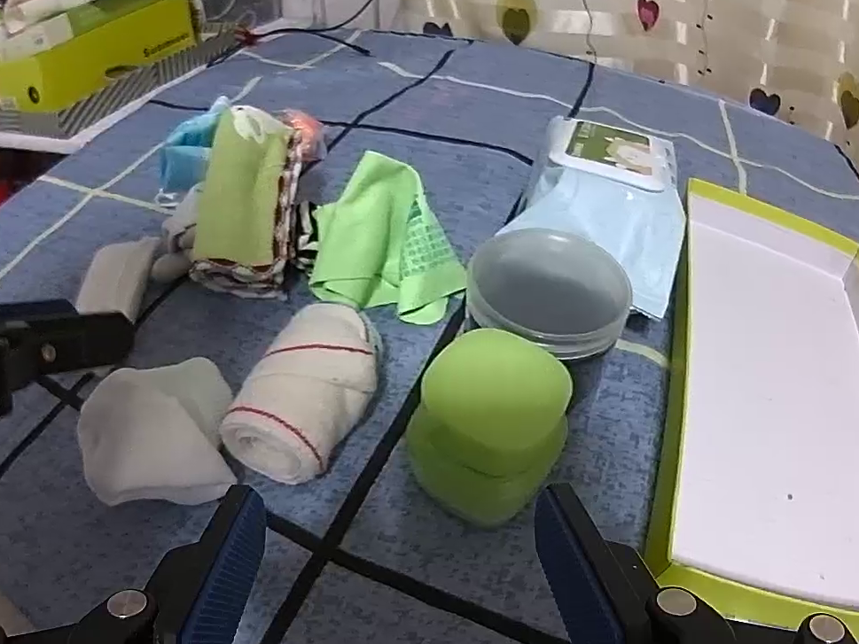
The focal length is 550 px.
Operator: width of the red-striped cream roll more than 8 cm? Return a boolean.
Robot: false
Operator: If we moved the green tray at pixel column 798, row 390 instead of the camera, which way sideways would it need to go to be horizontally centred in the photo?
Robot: left
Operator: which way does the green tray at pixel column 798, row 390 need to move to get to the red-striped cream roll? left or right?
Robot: left
